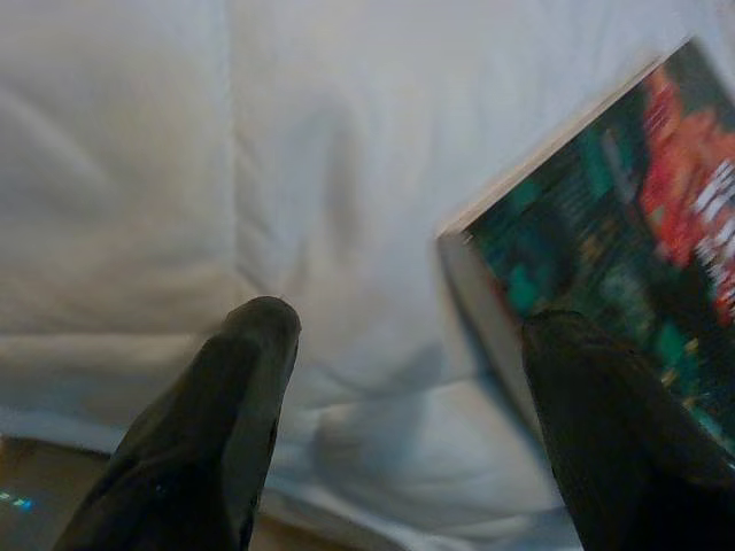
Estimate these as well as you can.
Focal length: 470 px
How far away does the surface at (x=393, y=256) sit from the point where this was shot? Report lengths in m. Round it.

The depth is 0.12 m.

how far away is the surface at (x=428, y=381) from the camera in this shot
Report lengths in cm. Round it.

Approximately 13 cm.

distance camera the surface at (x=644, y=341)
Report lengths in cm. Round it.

Depth: 16 cm.

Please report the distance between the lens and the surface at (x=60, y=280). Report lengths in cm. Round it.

I'd estimate 9 cm.

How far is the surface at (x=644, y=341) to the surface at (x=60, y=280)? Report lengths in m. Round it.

They're about 0.17 m apart.

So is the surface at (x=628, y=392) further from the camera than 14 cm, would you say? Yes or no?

No

